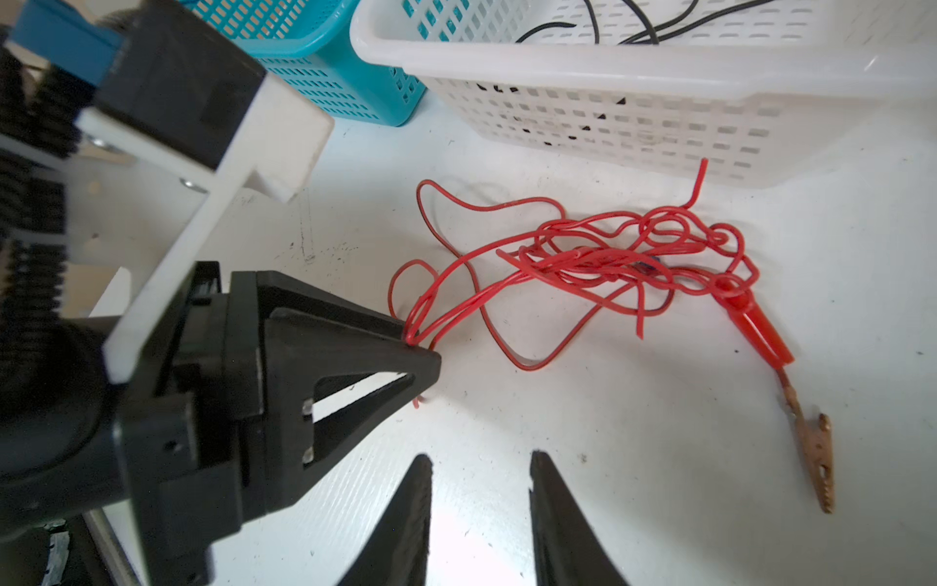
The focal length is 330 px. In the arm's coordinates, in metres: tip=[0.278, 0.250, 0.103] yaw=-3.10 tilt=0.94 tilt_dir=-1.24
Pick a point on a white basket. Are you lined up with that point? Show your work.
White basket: pixel (749, 90)
Spot straight below the gripper: (539, 457)
Gap right in the picture ≈ 0.088 m
Gap up in the picture ≈ 0.092 m
Picture right, in the arm's axes = (cos(yaw), sin(yaw)) = (cos(-3.10), sin(-3.10)) = (-0.999, -0.042)
Picture up, in the arm's axes = (-sin(yaw), cos(yaw)) = (0.042, -0.999)
Move = gap right × picture right + gap up × picture up = 0.088 × (-0.999, -0.042) + 0.092 × (0.042, -0.999) = (-0.084, -0.096) m
Target = tip + move = (0.278, 0.250) + (-0.084, -0.096) = (0.194, 0.154) m
Length of the move = √((-0.084)² + (-0.096)²) = 0.128 m
Lined up (within 0.02 m)? 0.128 ≥ 0.02, so no
